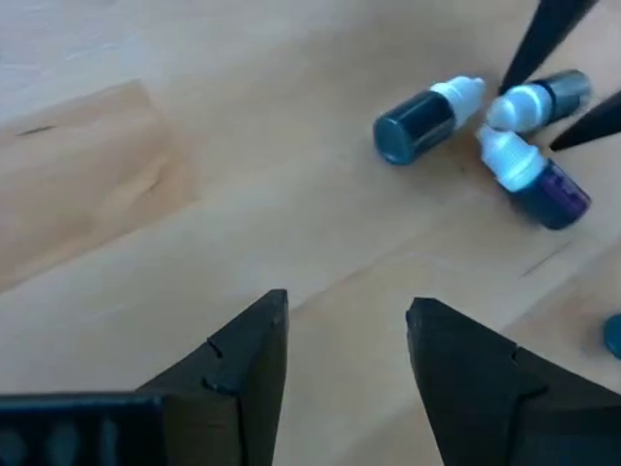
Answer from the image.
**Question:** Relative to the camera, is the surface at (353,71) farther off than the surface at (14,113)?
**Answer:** yep

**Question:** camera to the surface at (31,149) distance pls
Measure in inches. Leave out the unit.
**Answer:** 4.7

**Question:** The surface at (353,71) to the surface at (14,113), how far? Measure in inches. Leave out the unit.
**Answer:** 4.3

